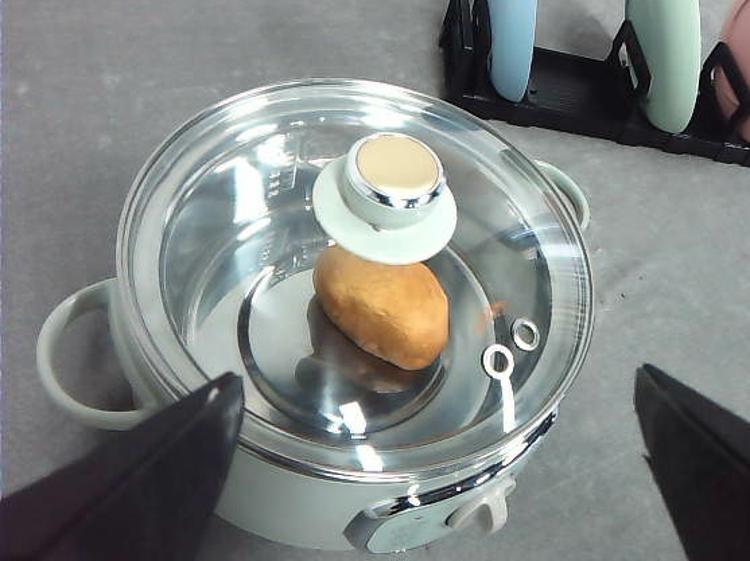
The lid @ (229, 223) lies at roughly 367 mm from the camera.
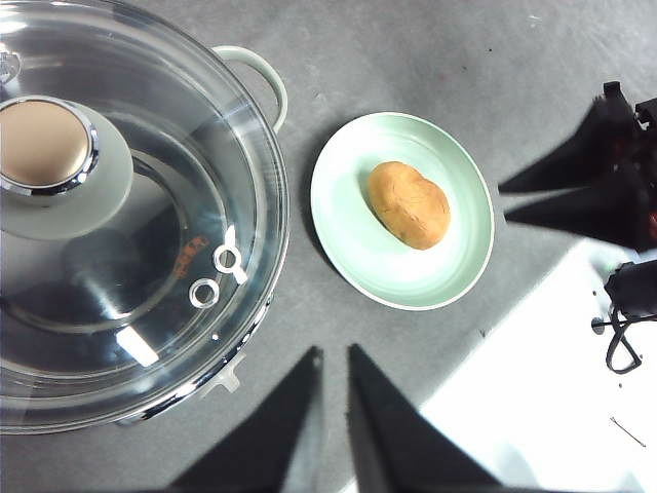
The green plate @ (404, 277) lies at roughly 467 mm from the camera.
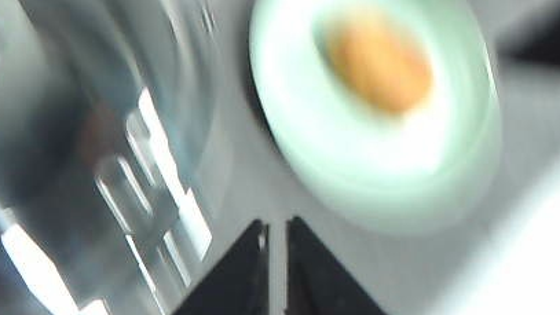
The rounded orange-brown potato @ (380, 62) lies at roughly 456 mm from the camera.
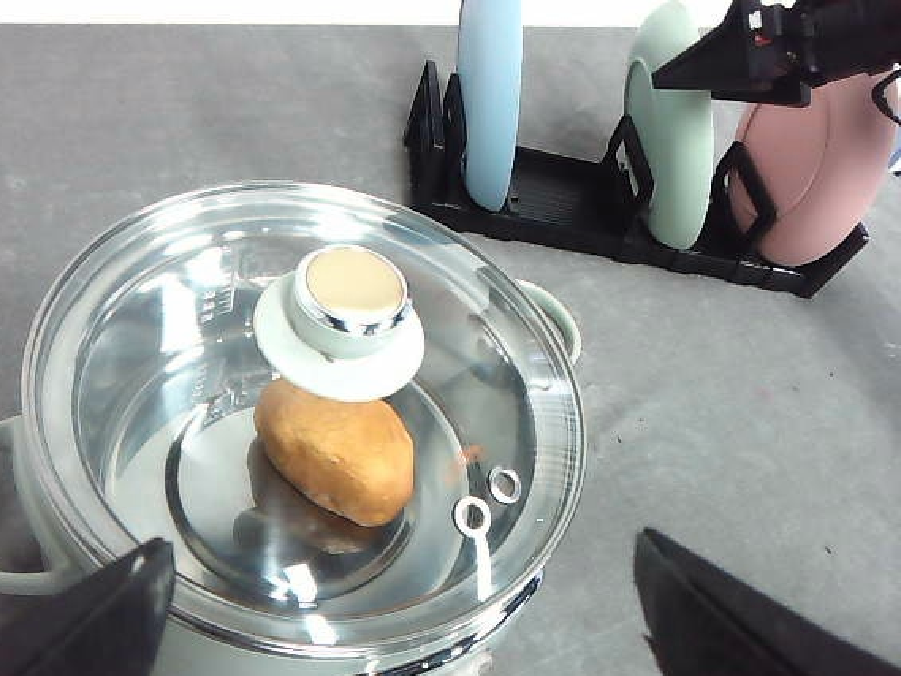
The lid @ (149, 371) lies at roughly 365 mm from the camera.
